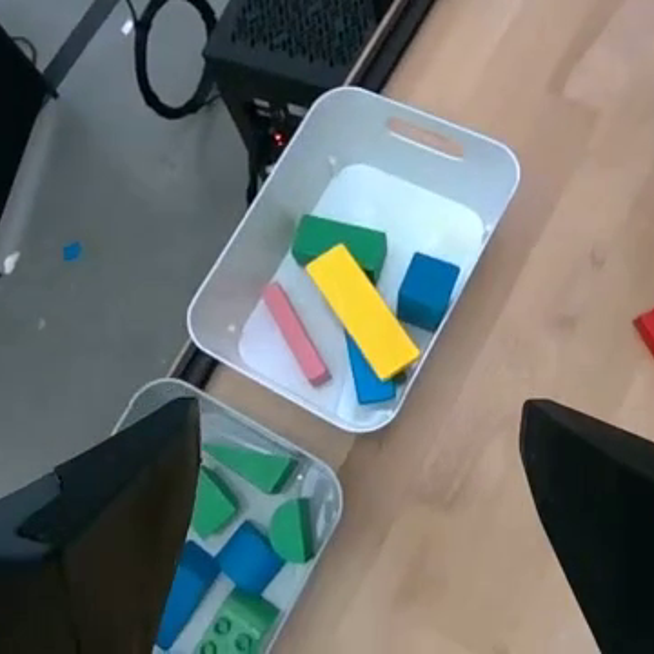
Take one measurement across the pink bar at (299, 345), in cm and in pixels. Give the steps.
Actual size ≈ 7.6 cm
Edges: (267, 286), (322, 385)
Apparent size = sqrt((322 - 267)^2 + (385 - 286)^2) = 113 px
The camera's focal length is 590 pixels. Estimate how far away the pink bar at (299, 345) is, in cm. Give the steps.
Distance = focal length * actual size / apparent size = 590 * 7.6 / 113 = 39.7 cm
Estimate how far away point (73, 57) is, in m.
1.525
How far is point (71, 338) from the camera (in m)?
1.314
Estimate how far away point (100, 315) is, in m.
1.318
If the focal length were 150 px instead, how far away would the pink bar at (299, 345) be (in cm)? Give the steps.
Distance = focal length * actual size / apparent size = 150 * 7.6 / 113 = 10.1 cm
